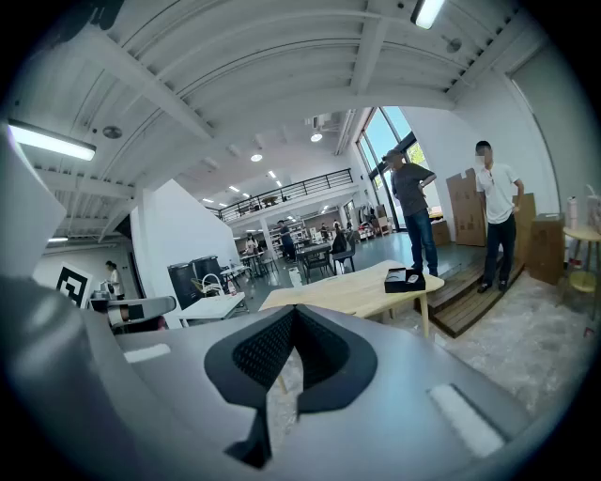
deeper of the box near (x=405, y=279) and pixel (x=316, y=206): pixel (x=316, y=206)
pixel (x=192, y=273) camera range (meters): 2.35
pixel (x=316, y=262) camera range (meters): 2.64
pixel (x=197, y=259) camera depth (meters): 2.80
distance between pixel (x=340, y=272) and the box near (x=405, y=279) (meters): 2.06
